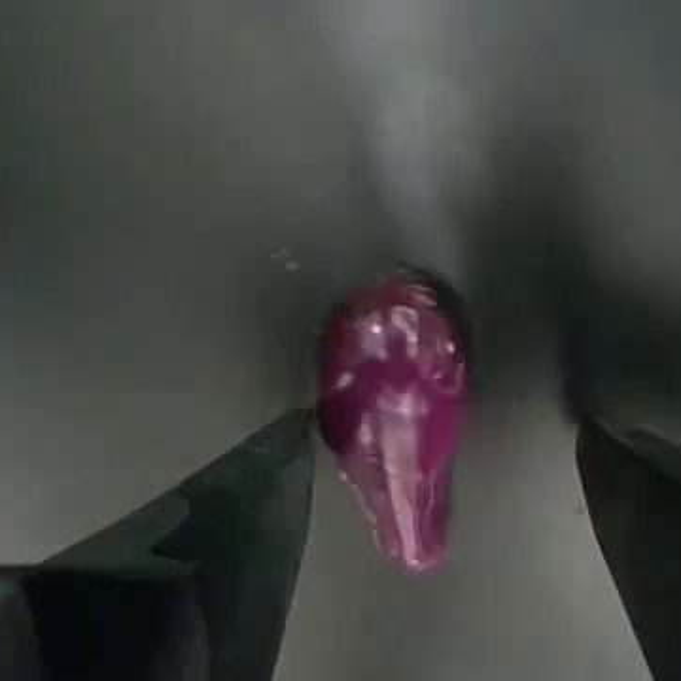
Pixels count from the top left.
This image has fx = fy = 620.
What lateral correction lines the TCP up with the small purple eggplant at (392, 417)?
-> Left 12 mm.
